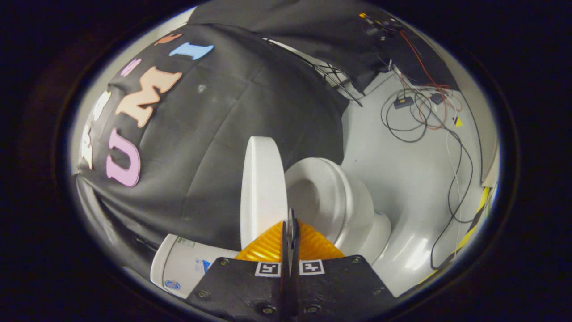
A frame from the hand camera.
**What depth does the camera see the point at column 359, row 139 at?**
Approx. 0.743 m.

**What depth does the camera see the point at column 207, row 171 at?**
Approx. 0.592 m.

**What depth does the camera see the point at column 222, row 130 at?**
Approx. 0.586 m.

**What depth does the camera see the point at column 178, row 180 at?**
Approx. 0.548 m.

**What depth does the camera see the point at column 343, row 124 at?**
Approx. 0.932 m.

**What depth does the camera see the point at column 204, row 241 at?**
Approx. 0.617 m.

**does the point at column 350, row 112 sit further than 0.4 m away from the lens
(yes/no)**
Yes.

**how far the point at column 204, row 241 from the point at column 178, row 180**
Approx. 0.416 m.

